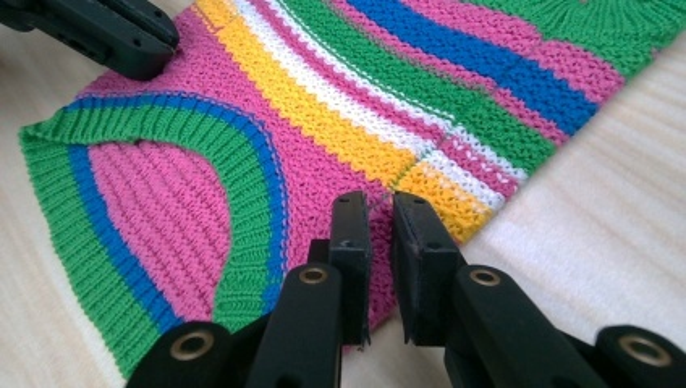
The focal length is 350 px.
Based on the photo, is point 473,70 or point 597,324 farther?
point 473,70

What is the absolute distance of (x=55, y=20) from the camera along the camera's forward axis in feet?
0.421

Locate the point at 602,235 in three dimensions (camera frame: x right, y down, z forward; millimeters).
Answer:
(78, 12, 104)

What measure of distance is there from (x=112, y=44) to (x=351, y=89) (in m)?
0.096

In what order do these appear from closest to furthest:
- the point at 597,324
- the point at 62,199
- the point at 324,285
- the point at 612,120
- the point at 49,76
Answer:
the point at 324,285, the point at 597,324, the point at 612,120, the point at 62,199, the point at 49,76

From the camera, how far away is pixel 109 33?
13.3 cm

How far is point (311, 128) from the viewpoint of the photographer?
13.0 centimetres

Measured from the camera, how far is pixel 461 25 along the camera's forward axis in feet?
0.438

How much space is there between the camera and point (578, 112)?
11.4 centimetres

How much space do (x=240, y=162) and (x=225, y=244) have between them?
31 millimetres

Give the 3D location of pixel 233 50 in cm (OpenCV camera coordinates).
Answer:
(-4.7, -6.2, 15.2)

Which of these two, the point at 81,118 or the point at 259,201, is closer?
the point at 259,201

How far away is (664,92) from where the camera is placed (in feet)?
0.385

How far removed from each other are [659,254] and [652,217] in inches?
0.44

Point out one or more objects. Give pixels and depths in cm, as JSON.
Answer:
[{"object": "sweater", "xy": [162, 202], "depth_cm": 13.3}]

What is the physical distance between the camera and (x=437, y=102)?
12.4 cm

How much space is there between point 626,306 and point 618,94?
7.1 centimetres

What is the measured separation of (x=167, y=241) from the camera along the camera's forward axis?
0.127 metres
